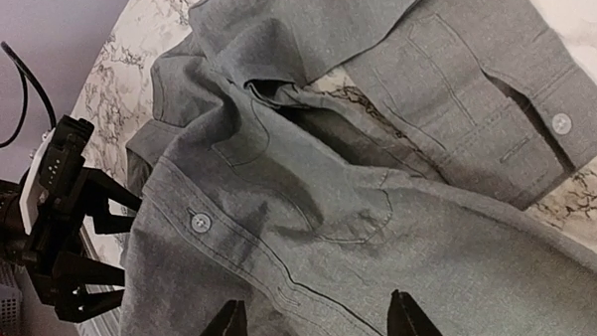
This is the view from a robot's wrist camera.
Question: Someone directly behind the camera, looking where it looks, wants to face the button seen at (x=561, y=121). Should they turn left or right?
Answer: right

Question: In standard image coordinates, is the x value of the button seen at (x=561, y=121) less than half the image width?
Answer: no

